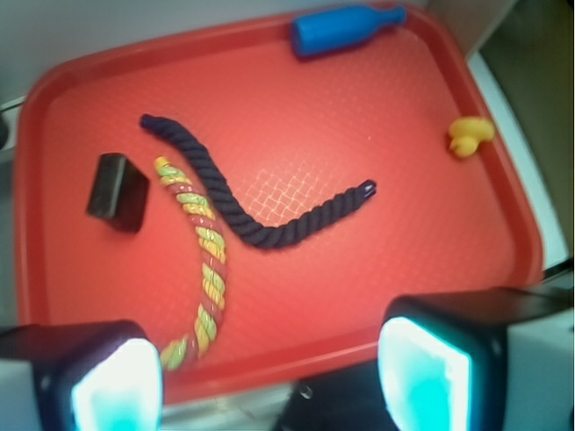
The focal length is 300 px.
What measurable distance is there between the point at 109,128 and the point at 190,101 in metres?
0.08

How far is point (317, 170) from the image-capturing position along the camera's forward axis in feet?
0.83

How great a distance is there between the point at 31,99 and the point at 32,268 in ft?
0.51

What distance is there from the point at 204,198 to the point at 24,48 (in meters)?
0.22

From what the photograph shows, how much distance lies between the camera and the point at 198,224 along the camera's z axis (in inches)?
9.09

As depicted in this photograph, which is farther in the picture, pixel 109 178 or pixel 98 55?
pixel 98 55

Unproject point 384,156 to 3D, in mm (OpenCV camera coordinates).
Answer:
(97, -55, 257)

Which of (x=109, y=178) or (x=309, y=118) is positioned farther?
(x=309, y=118)

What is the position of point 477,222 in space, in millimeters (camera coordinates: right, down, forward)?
(172, 2, 242)

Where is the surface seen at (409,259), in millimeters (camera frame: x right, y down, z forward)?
(108, 31, 233)

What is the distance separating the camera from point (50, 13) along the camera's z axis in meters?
0.22

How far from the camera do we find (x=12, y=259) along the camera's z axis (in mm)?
234

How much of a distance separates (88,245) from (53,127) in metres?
0.12

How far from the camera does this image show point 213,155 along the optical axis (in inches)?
10.03

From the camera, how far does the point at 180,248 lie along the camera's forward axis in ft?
0.76

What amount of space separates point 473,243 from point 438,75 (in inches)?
6.62

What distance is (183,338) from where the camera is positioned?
0.21 meters

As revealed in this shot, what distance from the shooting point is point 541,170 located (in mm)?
269

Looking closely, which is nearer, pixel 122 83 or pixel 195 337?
pixel 195 337

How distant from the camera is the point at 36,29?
0.745ft

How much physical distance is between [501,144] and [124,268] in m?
0.33
